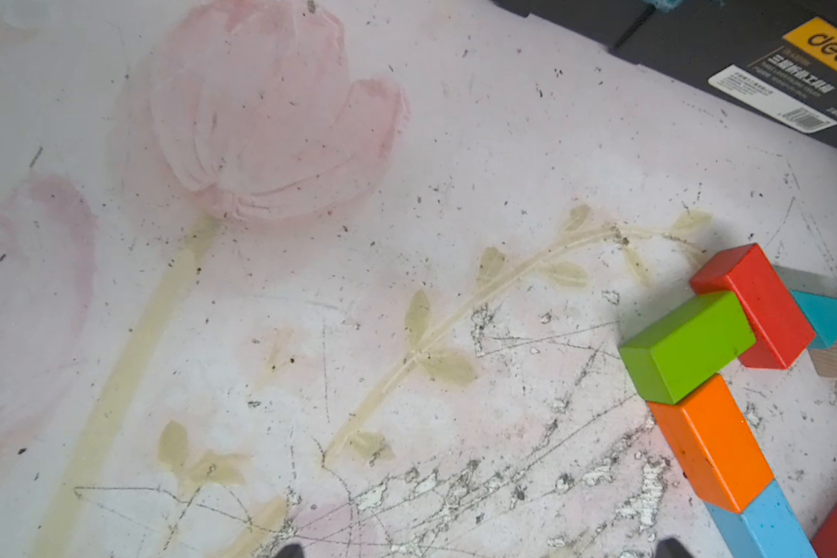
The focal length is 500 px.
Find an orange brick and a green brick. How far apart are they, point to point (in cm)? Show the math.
Orange brick: pixel (707, 431), depth ≈ 24.9 cm
Green brick: pixel (677, 353), depth ≈ 24.9 cm
Gap in the image plane ≈ 3.9 cm
Depth gap = 24.9 - 24.9 = 0.0 cm
Total distance = sqrt(gap in the image plane^2 + depth gap^2) = sqrt(3.9^2 + 0.0^2) = 3.9 cm
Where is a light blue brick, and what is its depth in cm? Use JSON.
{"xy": [766, 539], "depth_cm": 25.3}
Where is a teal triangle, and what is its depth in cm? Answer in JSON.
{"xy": [830, 312], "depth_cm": 28.0}
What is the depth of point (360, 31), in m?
0.250
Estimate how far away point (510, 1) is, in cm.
26.5
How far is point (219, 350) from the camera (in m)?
0.217
